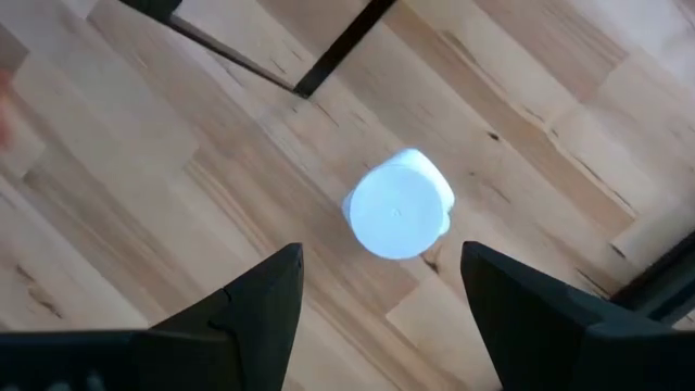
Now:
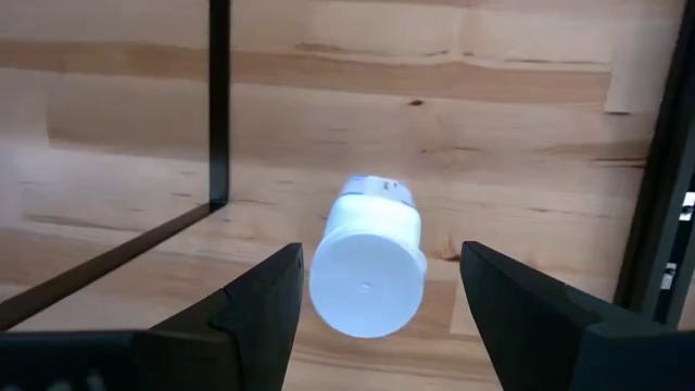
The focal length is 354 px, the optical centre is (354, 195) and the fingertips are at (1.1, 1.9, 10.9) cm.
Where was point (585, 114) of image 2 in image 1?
[596, 234]
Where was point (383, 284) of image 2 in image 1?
[408, 219]
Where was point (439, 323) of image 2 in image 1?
[382, 303]
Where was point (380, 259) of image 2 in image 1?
[420, 200]
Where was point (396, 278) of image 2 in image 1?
[422, 218]
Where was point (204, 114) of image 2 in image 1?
[342, 25]
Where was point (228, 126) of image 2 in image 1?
[352, 49]
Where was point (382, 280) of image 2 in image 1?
[409, 216]
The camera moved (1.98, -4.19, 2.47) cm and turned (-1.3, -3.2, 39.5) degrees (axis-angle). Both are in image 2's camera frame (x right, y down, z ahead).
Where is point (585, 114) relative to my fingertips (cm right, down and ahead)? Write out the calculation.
In image 1: (596, 234)
Lens distortion: small
Without the rotation = (596, 234) rotated by (1.3, 3.2, -39.5) degrees = (591, 51)
Disparity in y = 51 - 114 = -63 px
Pixels from centre = 51 - 195 = -144 px
Depth = (focal length · move down - pixels from centre · move ahead) / disparity = (354 · (-4.19) - (-144) · 2.47) / (-63) = (-1483.26 - (-355.68)) / (-63) = -1127.58 / (-63) = 17.9 cm
Right of the camera ≈ 11.9 cm
Down from the camera ≈ -4.1 cm
Offset = (right, down, depth) - fingertips = (11.9, -4.1, 17.9) - (1.1, 1.9, 10.9) = (10.8, -6.0, 7.0) cm
Between the fingers? no
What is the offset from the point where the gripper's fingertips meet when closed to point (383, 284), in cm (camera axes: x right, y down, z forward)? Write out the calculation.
In image 1: (408, 219)
Lens distortion: small
Without the rotation = (408, 219) rotated by (1.3, 3.2, -39.5) degrees = (427, 165)
Disparity in y = 165 - 284 = -119 px
Pixels from centre = 165 - 195 = -30 px
Depth = (focal length · move down - pixels from centre · move ahead) / disparity = (354 · (-4.19) - (-30) · 2.47) / (-119) = (-1483.26 - (-74.1)) / (-119) = -1409.16 / (-119) = 11.8 cm
Right of the camera = (x - centre x) · depth / focal length = (383 - 354) · 11.8 / 354 = 1.0 cm
Down from the camera = (y - centre y) · depth / focal length = (284 - 195) · 11.8 / 354 = 3.0 cm
Offset = (right, down, depth) - fingertips = (1.0, 3.0, 11.8) - (1.1, 1.9, 10.9) = (-0.1, 1.1, 0.9) cm
Between the fingers? maybe
